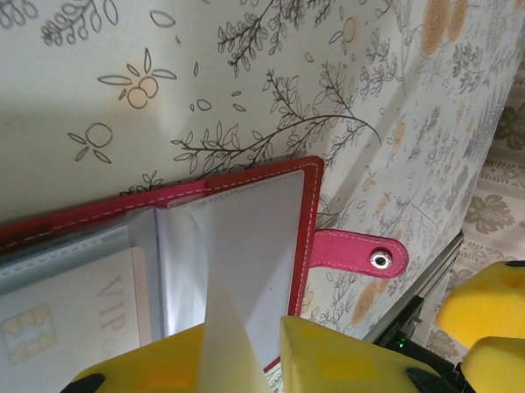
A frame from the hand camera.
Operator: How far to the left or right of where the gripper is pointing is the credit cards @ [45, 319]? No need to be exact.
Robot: 0.05 m left
